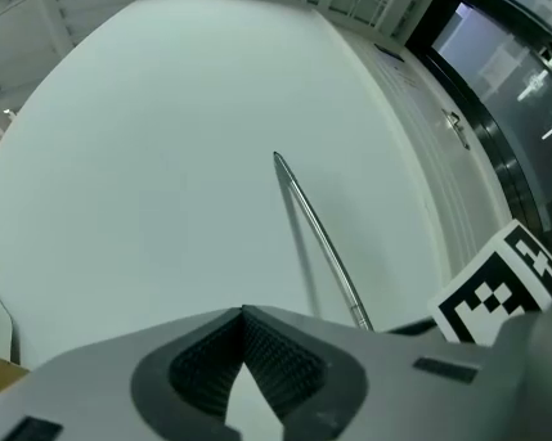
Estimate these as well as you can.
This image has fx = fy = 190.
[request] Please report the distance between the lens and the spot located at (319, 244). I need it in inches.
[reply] Approx. 15.6 inches.
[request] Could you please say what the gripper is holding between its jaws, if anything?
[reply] The gripper doesn't appear to be holding anything between its jaws.
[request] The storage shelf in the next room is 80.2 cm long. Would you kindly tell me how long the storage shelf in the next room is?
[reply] The storage shelf in the next room is 80.2 cm long.
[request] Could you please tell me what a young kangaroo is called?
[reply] A young kangaroo is called a joey.
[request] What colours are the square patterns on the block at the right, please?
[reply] The square patterns are black and white.
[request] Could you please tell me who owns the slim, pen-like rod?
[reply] I'm sorry, but the photo can't show who owns it.
